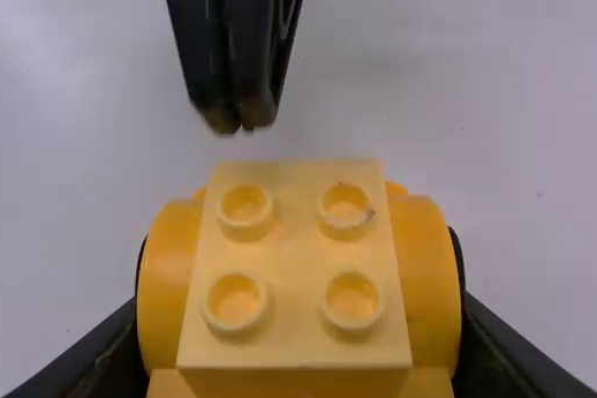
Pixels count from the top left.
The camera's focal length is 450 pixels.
How far from the tips of my gripper is the block near [293, 323]? (Unit: centimetres)
3.2 centimeters.
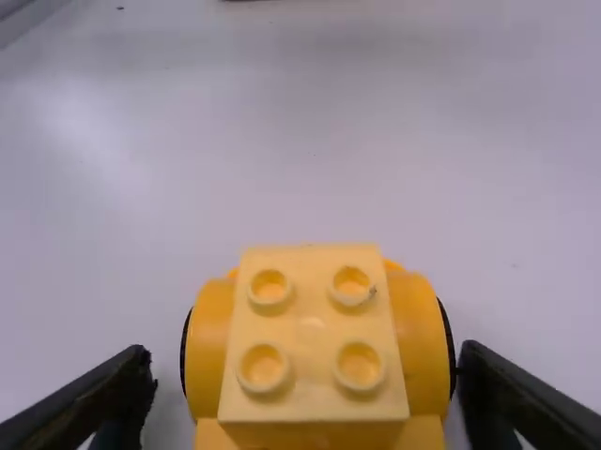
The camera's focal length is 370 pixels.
How far from the tips of my gripper is the block near [314, 370]? (Unit: centimetres)
3.1 centimeters.
